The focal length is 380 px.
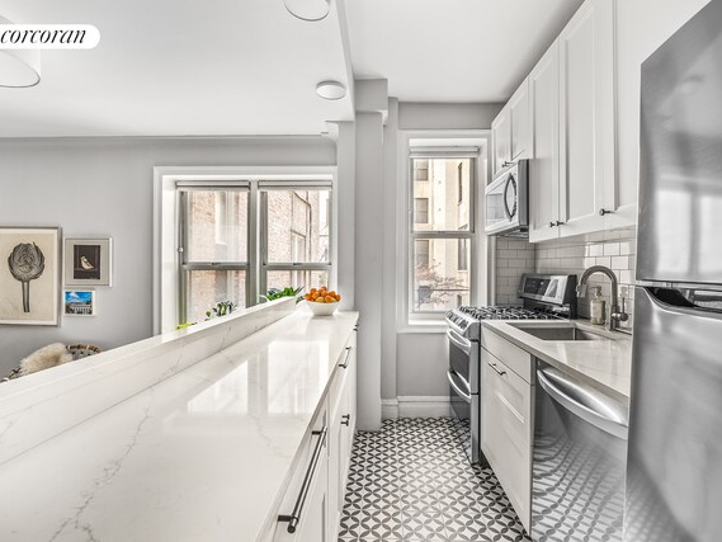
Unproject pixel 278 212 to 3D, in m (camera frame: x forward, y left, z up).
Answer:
(3.64, 0.79, 0.56)

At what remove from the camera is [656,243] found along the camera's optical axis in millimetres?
711

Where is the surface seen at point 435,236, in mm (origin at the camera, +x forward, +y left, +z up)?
(3340, -663, 303)

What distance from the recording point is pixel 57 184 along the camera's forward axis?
353 centimetres

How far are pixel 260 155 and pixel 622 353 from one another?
3042 millimetres

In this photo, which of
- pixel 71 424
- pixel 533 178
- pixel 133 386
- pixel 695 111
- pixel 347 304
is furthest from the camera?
pixel 347 304

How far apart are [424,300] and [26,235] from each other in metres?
3.67

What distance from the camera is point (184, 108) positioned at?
276 centimetres

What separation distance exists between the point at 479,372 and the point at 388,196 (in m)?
1.56

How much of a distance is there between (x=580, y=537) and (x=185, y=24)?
258 cm

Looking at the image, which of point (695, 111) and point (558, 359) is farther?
point (558, 359)

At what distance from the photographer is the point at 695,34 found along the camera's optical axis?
63cm

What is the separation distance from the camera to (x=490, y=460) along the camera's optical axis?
6.97ft

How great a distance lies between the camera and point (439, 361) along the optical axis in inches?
124

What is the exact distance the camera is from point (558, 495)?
1362mm

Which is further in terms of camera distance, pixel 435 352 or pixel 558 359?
pixel 435 352

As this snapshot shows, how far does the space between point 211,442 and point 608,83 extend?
72.8 inches

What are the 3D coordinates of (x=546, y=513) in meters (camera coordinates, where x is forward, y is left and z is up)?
(1.47, -0.72, -0.95)

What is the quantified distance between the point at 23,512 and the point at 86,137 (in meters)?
3.90

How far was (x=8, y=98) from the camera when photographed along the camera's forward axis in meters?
2.62

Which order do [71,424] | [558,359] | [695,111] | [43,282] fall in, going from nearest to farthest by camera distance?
[695,111] → [71,424] → [558,359] → [43,282]

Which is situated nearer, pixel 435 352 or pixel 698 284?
pixel 698 284

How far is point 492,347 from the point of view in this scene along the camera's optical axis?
2078 mm
